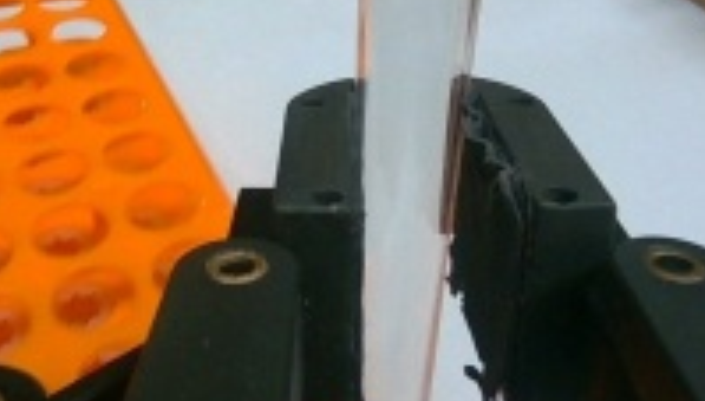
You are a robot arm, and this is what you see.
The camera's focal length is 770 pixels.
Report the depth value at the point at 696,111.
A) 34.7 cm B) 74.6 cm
A
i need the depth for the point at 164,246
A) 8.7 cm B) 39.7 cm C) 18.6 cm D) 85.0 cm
C
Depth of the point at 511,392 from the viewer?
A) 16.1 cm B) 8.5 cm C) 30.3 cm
B
